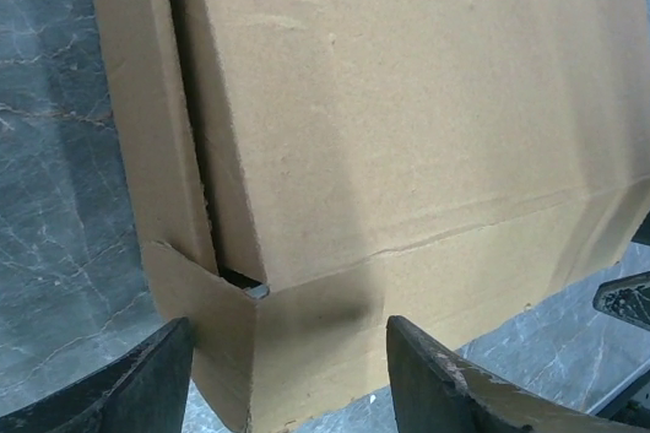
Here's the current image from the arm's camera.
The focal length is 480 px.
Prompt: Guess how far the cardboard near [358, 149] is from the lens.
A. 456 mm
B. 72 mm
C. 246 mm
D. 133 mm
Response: D

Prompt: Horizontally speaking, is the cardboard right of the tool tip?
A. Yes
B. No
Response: A

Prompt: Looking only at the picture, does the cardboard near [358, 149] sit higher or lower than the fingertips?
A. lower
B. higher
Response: B

